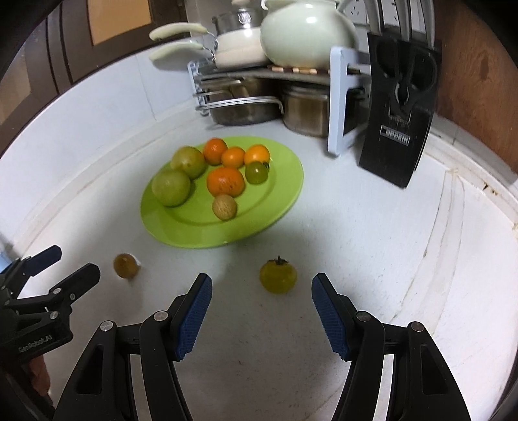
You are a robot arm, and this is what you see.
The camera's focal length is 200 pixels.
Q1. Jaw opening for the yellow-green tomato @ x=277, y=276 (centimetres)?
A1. About 2.9 cm across.

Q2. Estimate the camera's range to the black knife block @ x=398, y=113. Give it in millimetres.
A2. I'd say 175 mm.

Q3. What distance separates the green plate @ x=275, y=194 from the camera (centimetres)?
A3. Looks like 22.2 cm.

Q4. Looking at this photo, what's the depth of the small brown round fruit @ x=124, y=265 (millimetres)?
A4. It's about 170 mm away.

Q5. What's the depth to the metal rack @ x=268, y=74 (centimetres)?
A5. Looks like 24.5 cm.

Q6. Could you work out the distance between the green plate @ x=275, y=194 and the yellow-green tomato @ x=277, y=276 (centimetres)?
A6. 10.3 cm or so.

